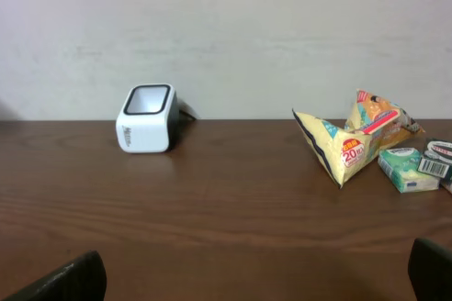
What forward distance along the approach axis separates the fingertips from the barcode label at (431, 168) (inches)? 10.6 inches
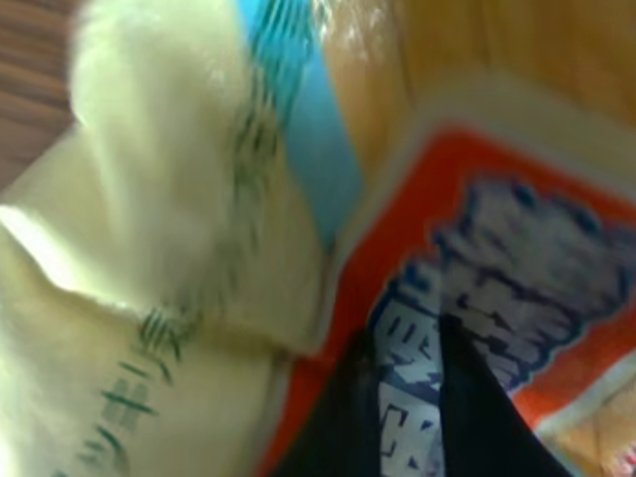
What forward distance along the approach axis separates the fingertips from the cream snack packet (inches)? 1.1 inches
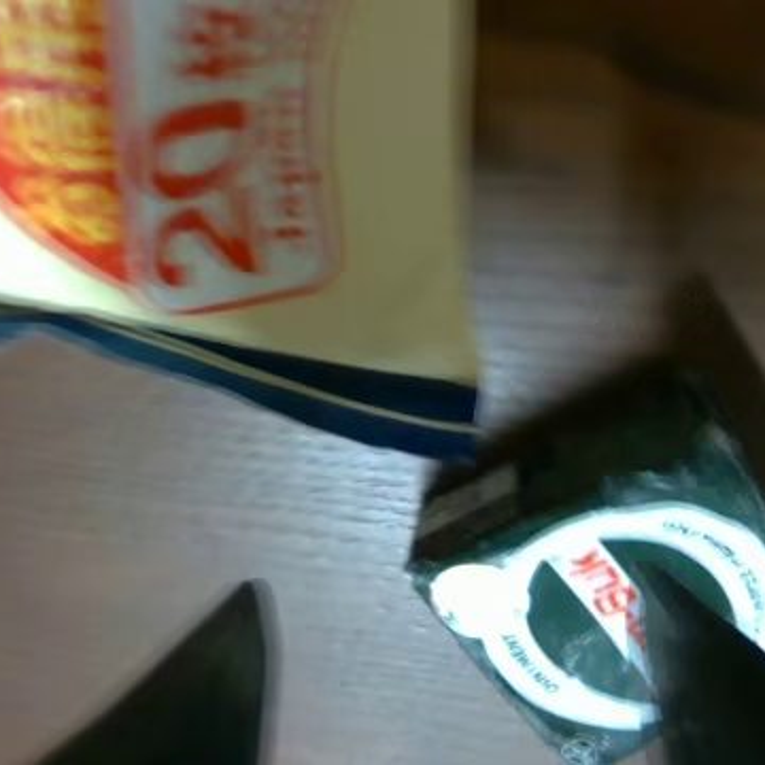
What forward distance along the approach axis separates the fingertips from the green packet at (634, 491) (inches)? 1.1 inches
